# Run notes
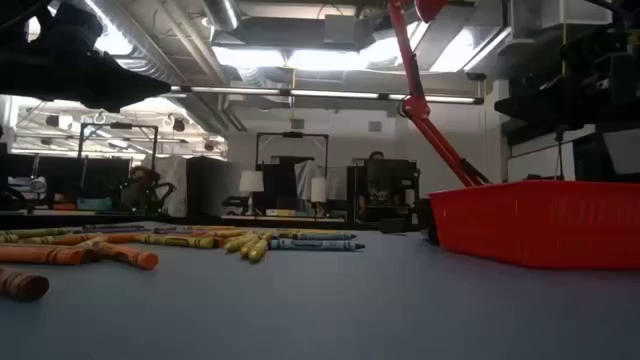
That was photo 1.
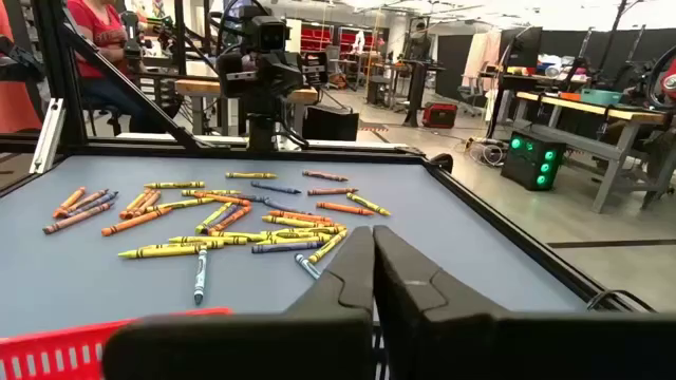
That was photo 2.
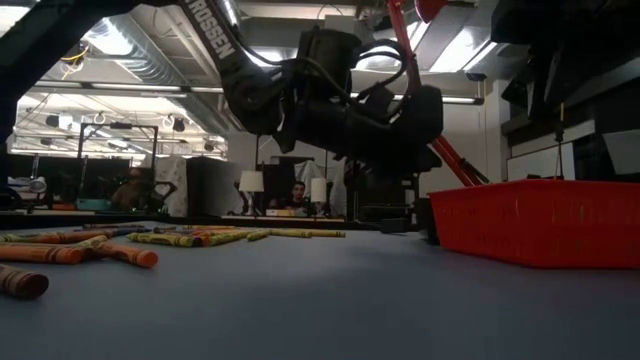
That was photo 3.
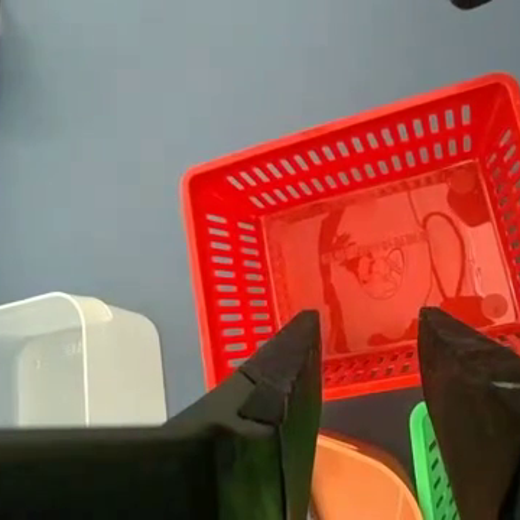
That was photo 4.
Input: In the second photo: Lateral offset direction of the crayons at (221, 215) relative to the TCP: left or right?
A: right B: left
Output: B
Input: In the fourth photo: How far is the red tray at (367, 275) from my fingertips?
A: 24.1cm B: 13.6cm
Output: B
